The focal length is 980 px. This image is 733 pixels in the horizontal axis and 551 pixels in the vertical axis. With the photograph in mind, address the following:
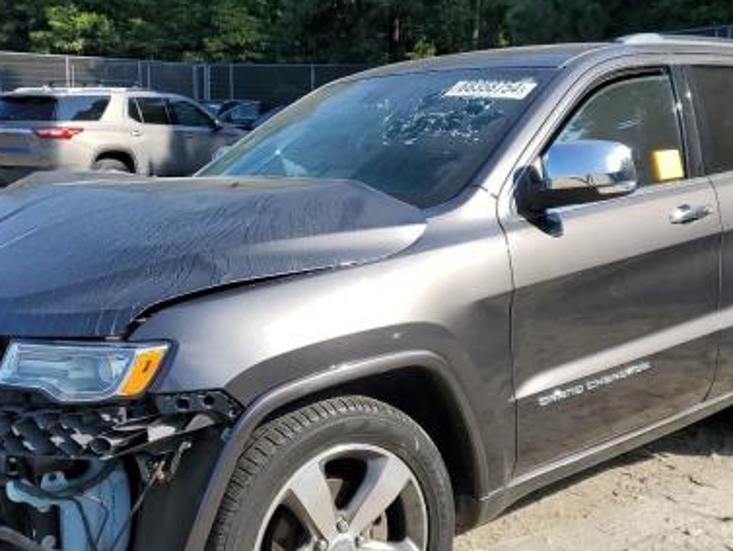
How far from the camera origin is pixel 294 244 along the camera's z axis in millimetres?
2636

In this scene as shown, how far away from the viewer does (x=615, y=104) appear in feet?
11.7

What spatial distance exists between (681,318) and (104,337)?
2144 millimetres

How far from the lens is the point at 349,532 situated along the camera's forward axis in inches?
104

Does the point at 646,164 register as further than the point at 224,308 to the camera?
Yes

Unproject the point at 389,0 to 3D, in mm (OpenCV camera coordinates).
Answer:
(783, -9124, 33257)

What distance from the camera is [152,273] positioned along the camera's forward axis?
97.8 inches

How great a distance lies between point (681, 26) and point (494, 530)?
74.9 feet

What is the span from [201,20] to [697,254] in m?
37.7

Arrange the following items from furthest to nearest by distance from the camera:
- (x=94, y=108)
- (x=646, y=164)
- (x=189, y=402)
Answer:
(x=94, y=108)
(x=646, y=164)
(x=189, y=402)

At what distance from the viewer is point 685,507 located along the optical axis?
3.90m

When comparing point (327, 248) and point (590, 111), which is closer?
point (327, 248)

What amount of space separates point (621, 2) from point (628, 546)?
25.0 m

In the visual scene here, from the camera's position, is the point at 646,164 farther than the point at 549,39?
No

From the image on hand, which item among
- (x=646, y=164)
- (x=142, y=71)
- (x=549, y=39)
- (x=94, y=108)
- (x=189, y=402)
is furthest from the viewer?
(x=142, y=71)

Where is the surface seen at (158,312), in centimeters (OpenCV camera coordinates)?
(-51, 9, 241)

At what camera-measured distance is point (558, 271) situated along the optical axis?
312cm

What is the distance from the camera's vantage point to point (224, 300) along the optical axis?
2461 mm

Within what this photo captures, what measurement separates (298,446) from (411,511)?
480 mm

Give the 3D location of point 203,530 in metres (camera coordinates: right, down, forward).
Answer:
(-0.39, 0.62, 2.36)

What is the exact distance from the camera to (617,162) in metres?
3.01

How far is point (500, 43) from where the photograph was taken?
34977 mm

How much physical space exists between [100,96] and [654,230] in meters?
11.2
